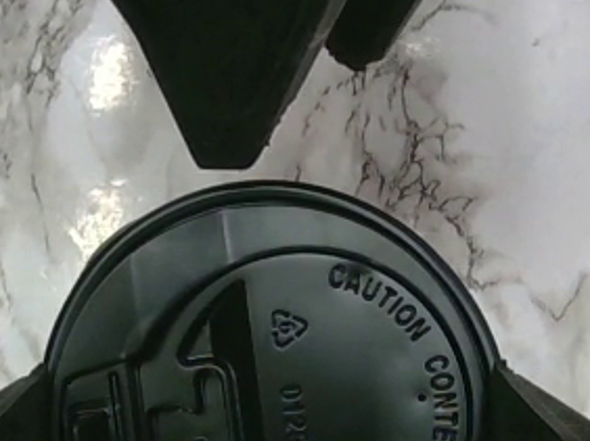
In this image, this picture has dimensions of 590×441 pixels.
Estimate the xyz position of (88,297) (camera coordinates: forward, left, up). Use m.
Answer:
(0.148, 0.037, -0.014)

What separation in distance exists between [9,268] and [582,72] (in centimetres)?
20.2

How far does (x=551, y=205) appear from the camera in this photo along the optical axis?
27.0 centimetres

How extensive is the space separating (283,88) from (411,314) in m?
0.047

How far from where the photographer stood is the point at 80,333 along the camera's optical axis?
0.146m

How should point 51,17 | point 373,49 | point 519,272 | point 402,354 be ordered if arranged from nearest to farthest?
point 402,354, point 373,49, point 519,272, point 51,17

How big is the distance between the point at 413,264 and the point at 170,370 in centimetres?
4.8

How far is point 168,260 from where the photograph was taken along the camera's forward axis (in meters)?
0.148

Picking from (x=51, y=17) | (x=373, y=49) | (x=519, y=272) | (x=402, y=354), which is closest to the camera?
(x=402, y=354)

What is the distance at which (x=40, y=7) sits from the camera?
290 millimetres

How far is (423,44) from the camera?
0.926 feet

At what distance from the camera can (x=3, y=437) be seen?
12.2cm

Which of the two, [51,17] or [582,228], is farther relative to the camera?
[51,17]

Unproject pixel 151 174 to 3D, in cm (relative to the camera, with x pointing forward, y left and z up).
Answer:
(27.7, 4.8, 1.5)

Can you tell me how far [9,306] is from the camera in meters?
0.271

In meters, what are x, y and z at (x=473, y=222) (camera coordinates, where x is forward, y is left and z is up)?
(0.270, -0.059, -0.001)

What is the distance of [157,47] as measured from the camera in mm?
136

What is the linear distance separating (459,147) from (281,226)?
0.140 meters

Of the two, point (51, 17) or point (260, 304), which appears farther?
point (51, 17)

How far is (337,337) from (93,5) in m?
0.188

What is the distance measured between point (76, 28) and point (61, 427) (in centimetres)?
18.1

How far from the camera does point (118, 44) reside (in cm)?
28.7
